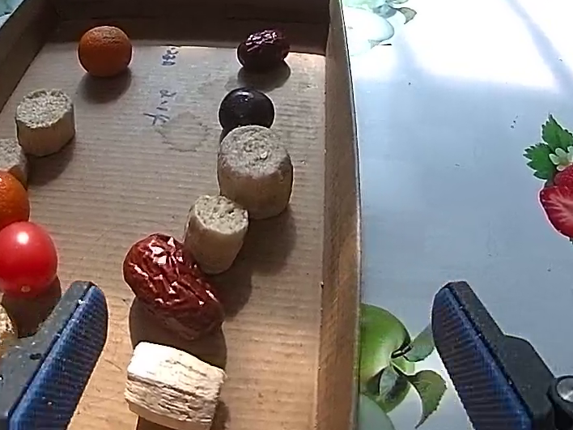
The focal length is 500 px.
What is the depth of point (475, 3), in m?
0.345
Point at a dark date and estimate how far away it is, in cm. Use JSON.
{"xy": [261, 50], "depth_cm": 27.4}
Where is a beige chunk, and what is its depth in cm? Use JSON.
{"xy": [171, 386], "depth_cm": 14.2}
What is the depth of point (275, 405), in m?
0.162
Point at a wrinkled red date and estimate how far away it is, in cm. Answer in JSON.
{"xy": [162, 273], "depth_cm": 17.0}
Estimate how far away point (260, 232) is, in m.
0.212
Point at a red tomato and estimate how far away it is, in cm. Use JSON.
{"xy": [23, 255], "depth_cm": 17.4}
